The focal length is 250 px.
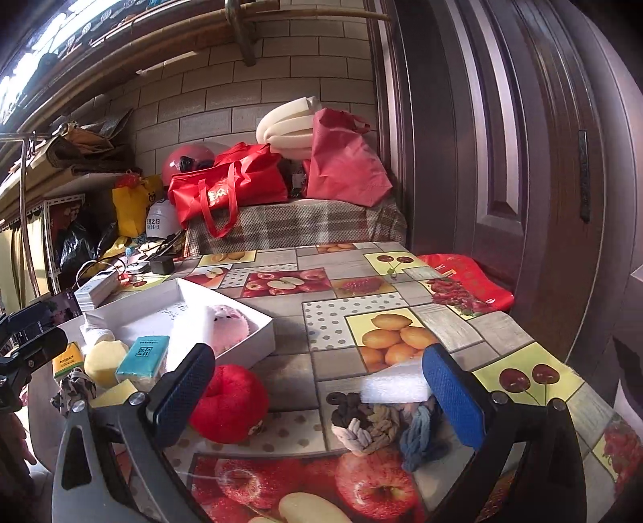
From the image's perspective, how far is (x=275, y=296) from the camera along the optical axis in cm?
41.2

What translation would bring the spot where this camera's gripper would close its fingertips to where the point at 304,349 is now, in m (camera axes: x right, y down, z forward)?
(-0.019, 0.052, 0.153)

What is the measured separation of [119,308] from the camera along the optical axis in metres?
0.30

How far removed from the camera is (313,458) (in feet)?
0.48

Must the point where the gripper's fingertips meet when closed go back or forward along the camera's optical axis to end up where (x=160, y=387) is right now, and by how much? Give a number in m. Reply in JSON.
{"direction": "back", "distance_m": 0.060}

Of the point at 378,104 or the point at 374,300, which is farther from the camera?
the point at 378,104

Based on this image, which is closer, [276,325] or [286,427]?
[286,427]

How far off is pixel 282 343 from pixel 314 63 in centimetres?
121.5

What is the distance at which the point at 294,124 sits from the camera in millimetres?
724

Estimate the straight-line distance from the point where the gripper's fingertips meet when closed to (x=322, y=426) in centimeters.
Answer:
10.1

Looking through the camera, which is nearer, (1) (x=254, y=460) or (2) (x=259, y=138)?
(1) (x=254, y=460)

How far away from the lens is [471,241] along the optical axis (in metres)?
0.70

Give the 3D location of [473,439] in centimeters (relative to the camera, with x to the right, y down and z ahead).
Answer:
(4.9, 5.3, 5.4)

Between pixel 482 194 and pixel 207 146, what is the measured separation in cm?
102.5

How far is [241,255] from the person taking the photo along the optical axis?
63.9cm

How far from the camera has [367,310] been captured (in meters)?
0.36

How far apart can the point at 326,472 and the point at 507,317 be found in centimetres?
31.3

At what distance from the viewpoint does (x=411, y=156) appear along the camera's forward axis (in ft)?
2.35

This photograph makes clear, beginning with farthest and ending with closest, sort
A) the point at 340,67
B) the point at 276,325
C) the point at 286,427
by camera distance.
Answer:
the point at 340,67, the point at 276,325, the point at 286,427

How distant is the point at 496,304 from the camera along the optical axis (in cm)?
51.0

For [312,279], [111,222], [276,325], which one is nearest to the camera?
[276,325]

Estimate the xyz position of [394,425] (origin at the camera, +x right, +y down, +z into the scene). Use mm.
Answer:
(55, 111, 152)

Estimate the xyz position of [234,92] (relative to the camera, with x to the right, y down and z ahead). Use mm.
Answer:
(-392, -839, 874)

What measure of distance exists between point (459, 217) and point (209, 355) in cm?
87.5

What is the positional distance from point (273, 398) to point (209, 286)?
32.6 cm

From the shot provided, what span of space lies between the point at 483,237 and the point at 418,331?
0.54m

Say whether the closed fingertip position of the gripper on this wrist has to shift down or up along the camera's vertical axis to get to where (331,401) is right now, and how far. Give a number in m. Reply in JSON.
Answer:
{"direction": "down", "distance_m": 0.070}
